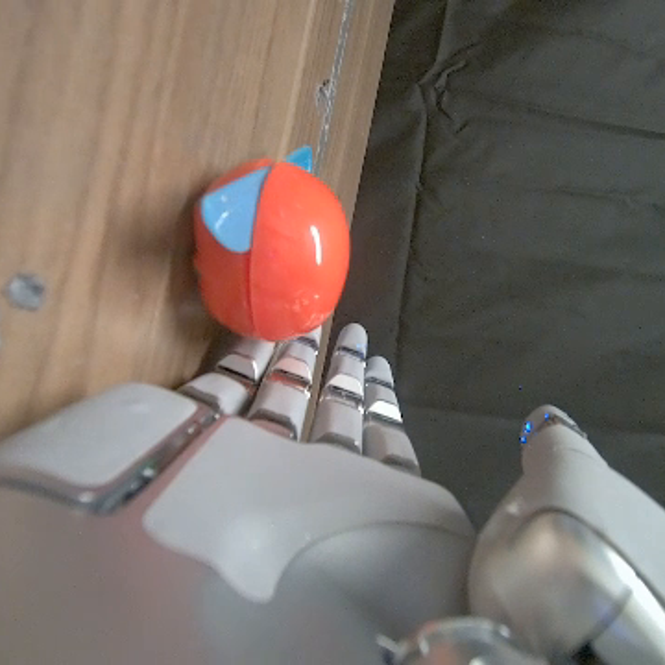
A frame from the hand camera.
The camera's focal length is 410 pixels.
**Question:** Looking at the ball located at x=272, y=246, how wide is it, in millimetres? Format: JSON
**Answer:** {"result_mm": 47}

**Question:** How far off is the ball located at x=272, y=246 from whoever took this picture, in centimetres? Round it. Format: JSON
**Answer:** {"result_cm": 11}

